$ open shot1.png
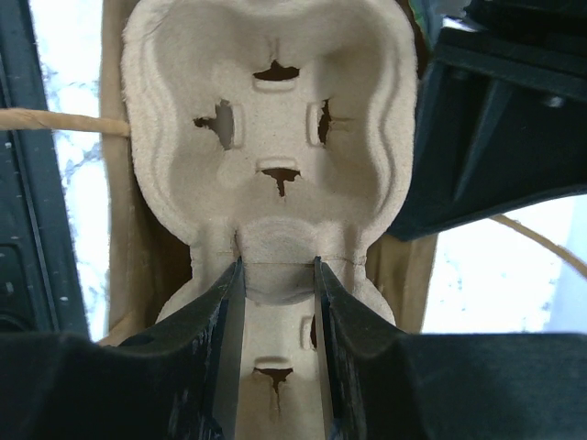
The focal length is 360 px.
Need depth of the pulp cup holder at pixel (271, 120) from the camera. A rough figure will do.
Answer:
151 millimeters
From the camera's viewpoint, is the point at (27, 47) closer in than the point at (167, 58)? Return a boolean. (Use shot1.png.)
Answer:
false
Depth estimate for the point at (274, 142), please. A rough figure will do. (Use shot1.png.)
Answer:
152 millimeters
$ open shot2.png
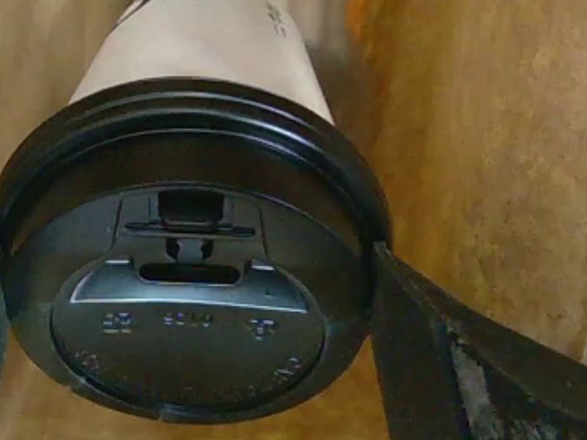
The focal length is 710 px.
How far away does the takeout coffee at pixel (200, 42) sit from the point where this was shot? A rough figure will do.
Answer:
159 millimeters
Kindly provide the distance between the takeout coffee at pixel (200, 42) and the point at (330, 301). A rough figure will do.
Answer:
66 millimeters
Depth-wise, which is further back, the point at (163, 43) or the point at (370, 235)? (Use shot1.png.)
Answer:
the point at (370, 235)
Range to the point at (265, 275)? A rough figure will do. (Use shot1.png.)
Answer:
143 millimeters
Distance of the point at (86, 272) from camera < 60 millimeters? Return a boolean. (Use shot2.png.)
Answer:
false
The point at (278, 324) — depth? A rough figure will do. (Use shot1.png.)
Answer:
162 millimeters
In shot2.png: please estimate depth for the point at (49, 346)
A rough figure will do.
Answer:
143 millimeters
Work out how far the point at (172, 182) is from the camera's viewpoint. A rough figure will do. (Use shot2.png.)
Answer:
121 millimeters
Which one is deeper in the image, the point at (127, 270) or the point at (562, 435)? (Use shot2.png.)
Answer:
the point at (127, 270)
